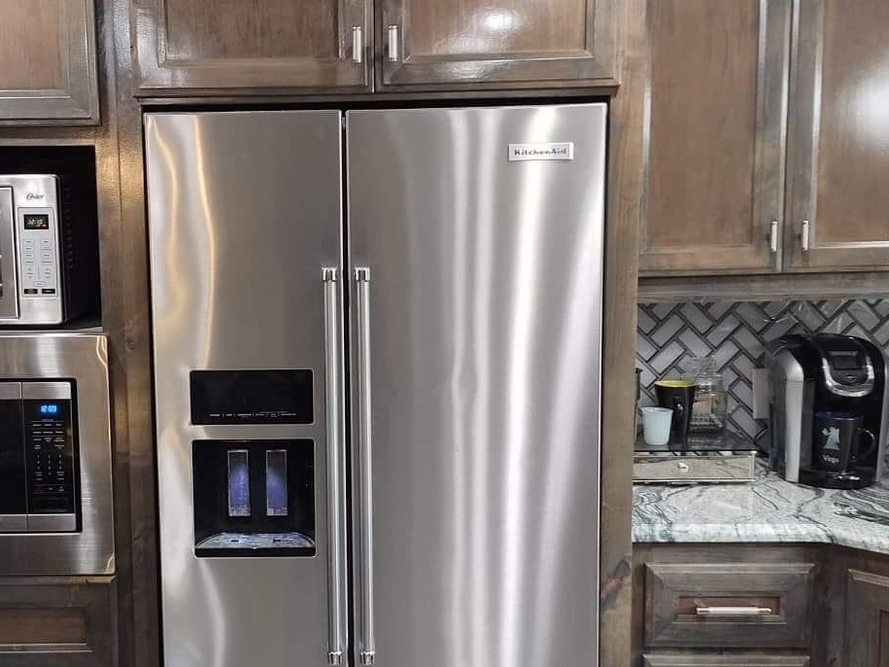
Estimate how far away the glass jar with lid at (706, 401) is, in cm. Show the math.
Edges: (700, 355), (711, 438)
True span ≈ 21.5 cm
Span in pixels = √((711 − 700)² + (438 − 355)²) = 84 px
Focal length ≈ 1160 px
Depth = focal length × true span ÷ span in pixels = 1160 × 21.5 ÷ 84 = 296.9 cm
